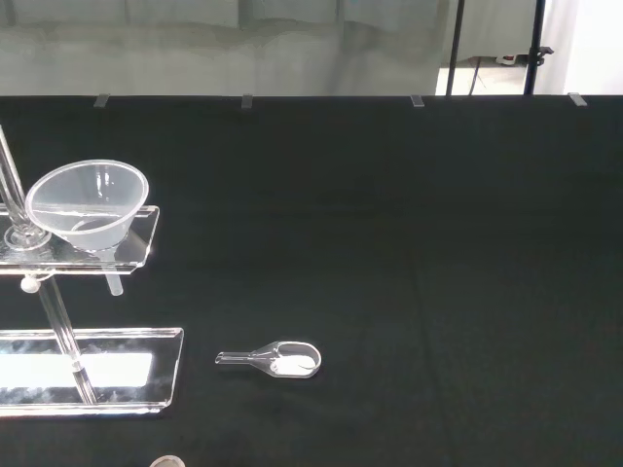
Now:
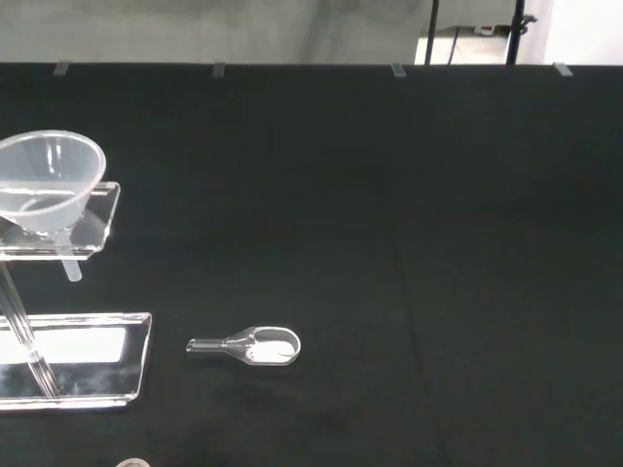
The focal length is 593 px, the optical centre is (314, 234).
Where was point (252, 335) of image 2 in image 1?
[276, 349]
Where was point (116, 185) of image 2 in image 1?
[156, 208]
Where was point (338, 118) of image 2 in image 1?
[359, 147]
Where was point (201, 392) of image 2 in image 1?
[228, 401]
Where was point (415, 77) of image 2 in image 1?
[432, 108]
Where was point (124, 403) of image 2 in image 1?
[157, 410]
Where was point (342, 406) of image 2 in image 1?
[360, 417]
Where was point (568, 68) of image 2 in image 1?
[583, 98]
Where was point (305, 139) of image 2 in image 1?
[327, 167]
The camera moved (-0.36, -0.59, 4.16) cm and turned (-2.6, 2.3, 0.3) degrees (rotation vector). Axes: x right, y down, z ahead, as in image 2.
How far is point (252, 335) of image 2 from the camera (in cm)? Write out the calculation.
Same point in image 1: (276, 349)
Lens distortion: small
With the camera's turn undone = (276, 349) rotated by (2.6, -2.3, -0.3) degrees = (253, 322)
Disparity in y = 322 - 335 = -13 px
Pixels from centre = 322 - 234 = 88 px
Depth = (focal length * move down - pixels from centre * move ahead) / disparity = (593 * (-0.59) - 88 * 4.16) / (-13) = (-349.87 - 366.08) / (-13) = -715.95 / (-13) = 55.1 cm
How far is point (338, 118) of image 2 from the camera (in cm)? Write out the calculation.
Same point in image 1: (359, 147)
Lens distortion: small
With the camera's turn undone = (359, 147) rotated by (2.6, -2.3, -0.3) degrees = (335, 119)
Disparity in x = 335 - 338 = -3 px, too small to triangulate
Depth ≈ 88.3 cm
